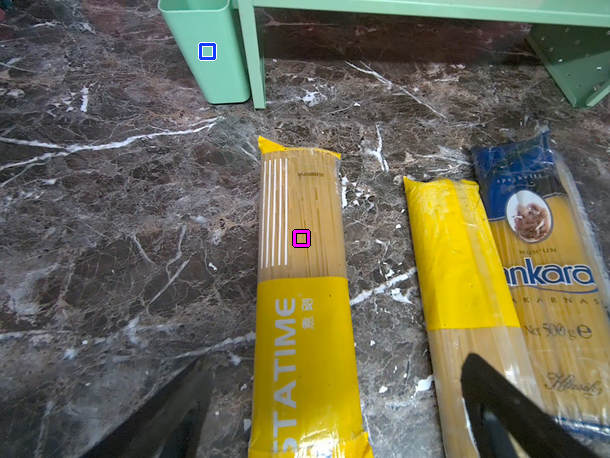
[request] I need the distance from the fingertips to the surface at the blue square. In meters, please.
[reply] Approximately 0.295 meters.
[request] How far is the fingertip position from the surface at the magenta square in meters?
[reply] My estimate: 0.147 meters.
